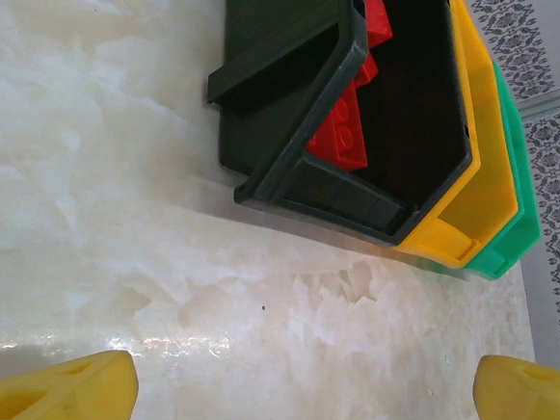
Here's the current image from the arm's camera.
Q1. Is the black bin at (x=290, y=184) at a distance of less than 0.04 metres from the tips of the gripper fingers? Return a boolean.
A1. False

